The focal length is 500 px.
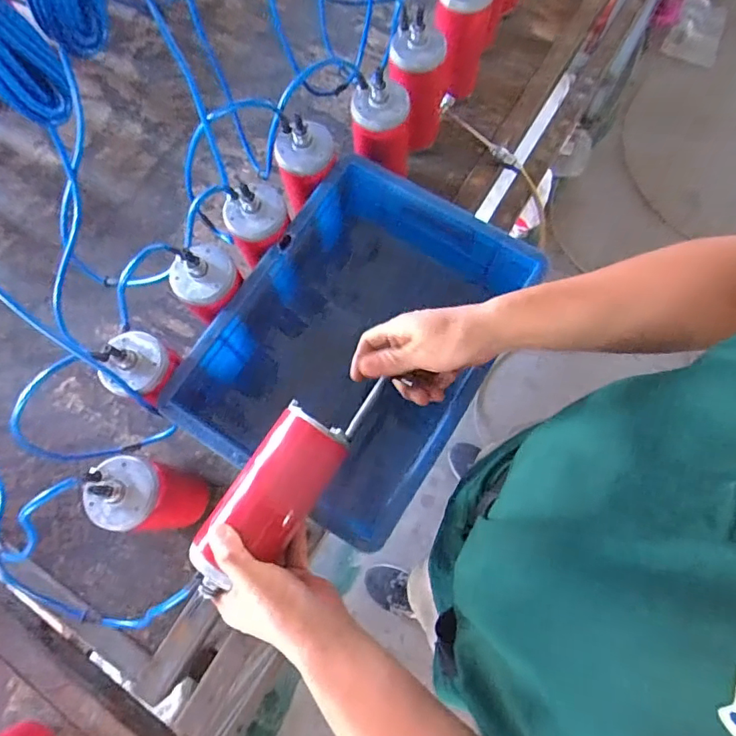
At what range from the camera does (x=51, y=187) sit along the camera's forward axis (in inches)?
32.06

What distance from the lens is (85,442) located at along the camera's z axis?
2.273ft

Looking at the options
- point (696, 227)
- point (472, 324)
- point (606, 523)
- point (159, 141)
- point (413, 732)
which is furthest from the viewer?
point (696, 227)

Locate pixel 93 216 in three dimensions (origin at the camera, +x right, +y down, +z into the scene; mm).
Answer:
(-436, -240, 786)

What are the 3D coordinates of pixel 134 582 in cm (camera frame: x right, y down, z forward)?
(-29.9, 27.5, 63.7)

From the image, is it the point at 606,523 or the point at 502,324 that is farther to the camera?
the point at 502,324

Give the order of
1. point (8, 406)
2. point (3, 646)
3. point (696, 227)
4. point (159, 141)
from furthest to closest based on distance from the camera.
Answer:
point (696, 227) → point (159, 141) → point (8, 406) → point (3, 646)

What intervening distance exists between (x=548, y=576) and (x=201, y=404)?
450 millimetres

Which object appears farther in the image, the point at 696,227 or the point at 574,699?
the point at 696,227

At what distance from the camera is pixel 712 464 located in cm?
24.5

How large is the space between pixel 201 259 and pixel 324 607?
388mm

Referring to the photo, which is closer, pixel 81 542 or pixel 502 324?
pixel 502 324

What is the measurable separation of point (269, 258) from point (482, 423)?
3.204 ft

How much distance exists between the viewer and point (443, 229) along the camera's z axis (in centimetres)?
64.9

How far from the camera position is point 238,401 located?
0.649 metres

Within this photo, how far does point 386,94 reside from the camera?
622mm

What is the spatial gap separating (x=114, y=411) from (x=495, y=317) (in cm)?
54.7

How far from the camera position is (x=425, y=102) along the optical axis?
3.493 ft

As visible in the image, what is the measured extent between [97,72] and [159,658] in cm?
94.3

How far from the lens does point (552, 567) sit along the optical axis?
305 mm

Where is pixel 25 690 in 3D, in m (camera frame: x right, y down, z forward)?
(-0.418, 0.394, 0.607)

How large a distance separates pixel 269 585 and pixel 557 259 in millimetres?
1414

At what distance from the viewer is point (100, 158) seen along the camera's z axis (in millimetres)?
823
